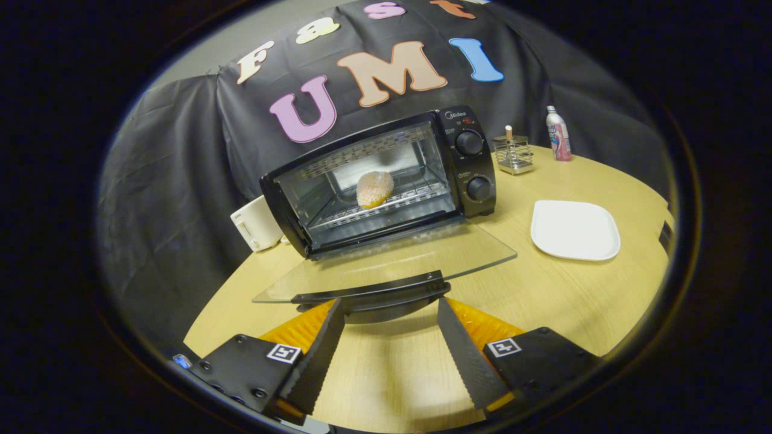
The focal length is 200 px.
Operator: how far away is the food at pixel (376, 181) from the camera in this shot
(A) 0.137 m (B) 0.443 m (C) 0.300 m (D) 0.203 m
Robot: C
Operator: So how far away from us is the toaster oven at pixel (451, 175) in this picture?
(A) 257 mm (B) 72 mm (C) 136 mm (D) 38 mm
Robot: A
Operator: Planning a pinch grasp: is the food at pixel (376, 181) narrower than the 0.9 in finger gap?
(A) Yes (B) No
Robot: B
